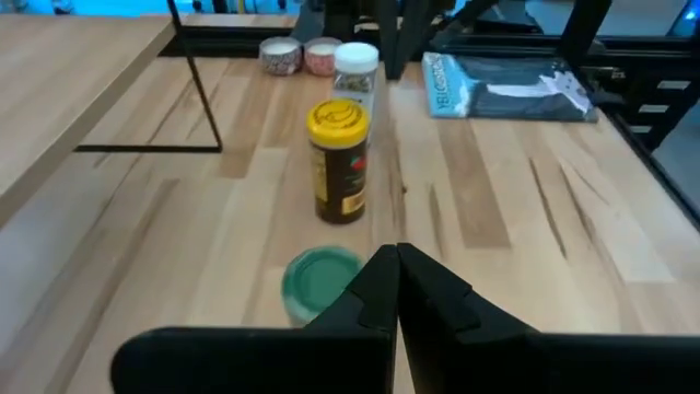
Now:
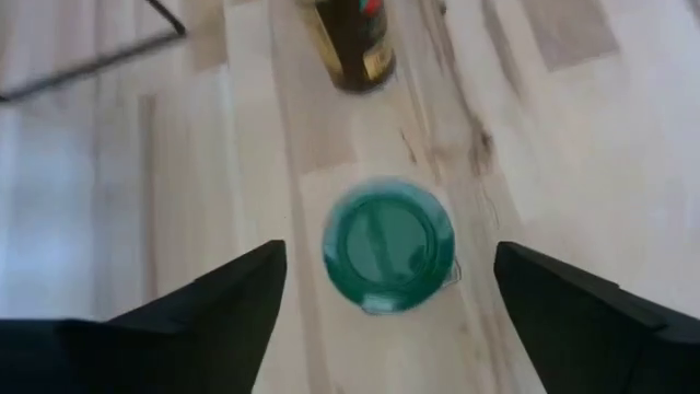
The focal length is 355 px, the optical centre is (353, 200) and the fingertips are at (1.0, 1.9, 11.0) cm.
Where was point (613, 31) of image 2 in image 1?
[509, 236]
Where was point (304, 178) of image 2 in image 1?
[270, 270]
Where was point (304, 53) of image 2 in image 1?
[303, 189]
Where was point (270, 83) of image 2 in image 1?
[270, 201]
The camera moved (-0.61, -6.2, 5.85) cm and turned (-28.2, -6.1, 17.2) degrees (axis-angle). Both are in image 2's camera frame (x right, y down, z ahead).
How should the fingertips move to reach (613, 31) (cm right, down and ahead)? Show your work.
In image 1: (509, 236)
Lens distortion: small
With the camera's turn undone = (509, 236) rotated by (28.2, 6.1, -17.2) degrees = (553, -13)
Disparity in x = 553 - 613 = -60 px
Pixels from centre = 553 - 353 = 200 px
Depth = (focal length * move right - pixels from centre * move ahead) / disparity = (355 * (-0.61) - 200 * 5.85) / (-60) = (-216.55 - 1170) / (-60) = -1386.55 / (-60) = 23.1 cm
Right of the camera ≈ 17.2 cm
Down from the camera ≈ -11.2 cm
Offset = (right, down, depth) - fingertips = (17.2, -11.2, 23.1) - (1.0, 1.9, 11.0) = (16.2, -13.1, 12.1) cm
Between the fingers? no
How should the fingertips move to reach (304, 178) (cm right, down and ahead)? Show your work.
In image 1: (270, 270)
Lens distortion: small
With the camera's turn undone = (270, 270) rotated by (28.2, 6.1, -17.2) degrees = (306, 110)
Disparity in y = 110 - 178 = -68 px
Pixels from centre = 110 - 200 = -90 px
Depth = (focal length * move down - pixels from centre * move ahead) / disparity = (355 * (-6.2) - (-90) * 5.85) / (-68) = (-2201 - (-526.5)) / (-68) = -1674.5 / (-68) = 24.6 cm
Right of the camera = (x - centre x) * depth / focal length = (304 - 353) * 24.6 / 355 = -3.4 cm
Down from the camera = (y - centre y) * depth / focal length = (178 - 200) * 24.6 / 355 = -1.5 cm
Offset = (right, down, depth) - fingertips = (-3.4, -1.5, 24.6) - (1.0, 1.9, 11.0) = (-4.4, -3.4, 13.6) cm
Between the fingers? no
